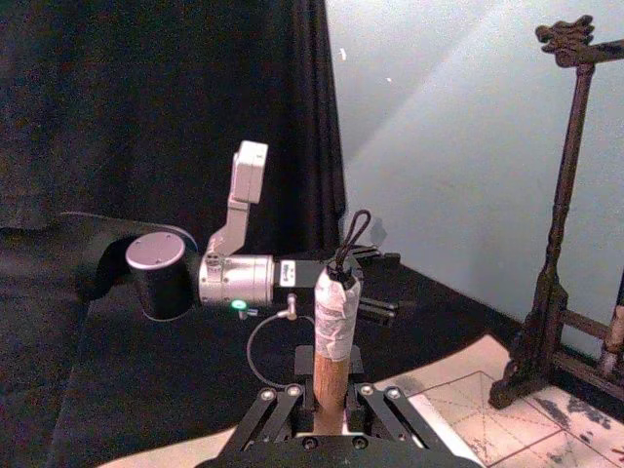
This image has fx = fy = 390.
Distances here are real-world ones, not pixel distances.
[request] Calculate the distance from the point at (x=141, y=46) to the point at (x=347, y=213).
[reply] About 23.6 inches
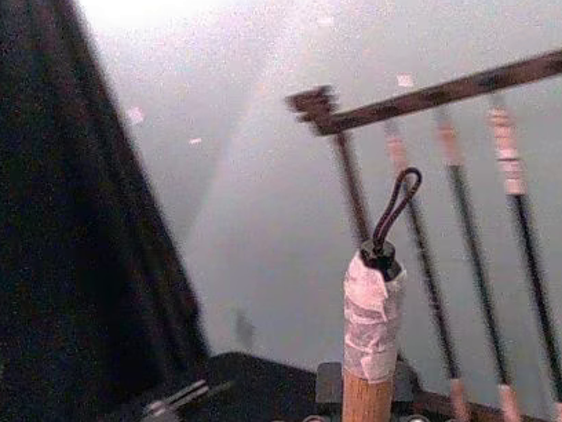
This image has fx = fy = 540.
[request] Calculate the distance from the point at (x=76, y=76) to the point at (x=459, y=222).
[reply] About 30.7 inches
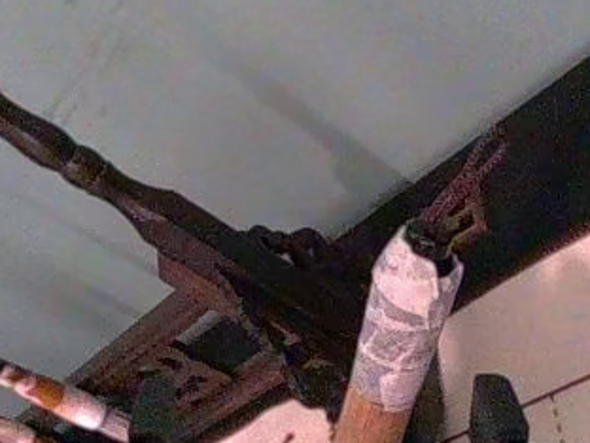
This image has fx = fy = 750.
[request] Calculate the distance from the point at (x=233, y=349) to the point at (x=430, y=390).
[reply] About 3.1 inches
